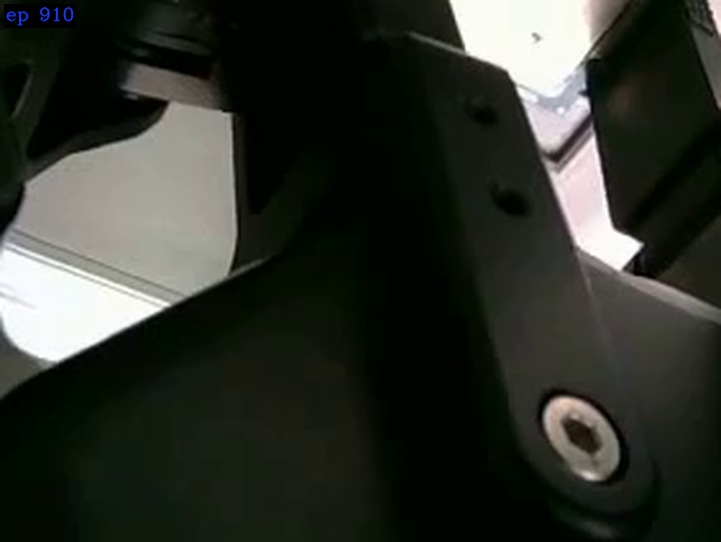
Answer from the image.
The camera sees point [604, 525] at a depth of 6.6 cm.
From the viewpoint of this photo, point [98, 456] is 6.4 cm away.
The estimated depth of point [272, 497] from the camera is 6.7 cm.
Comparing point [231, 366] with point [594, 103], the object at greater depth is point [594, 103].
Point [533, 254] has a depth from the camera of 8.2 cm.
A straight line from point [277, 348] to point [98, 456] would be 1.6 cm long.
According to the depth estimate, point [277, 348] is 7.6 cm from the camera.
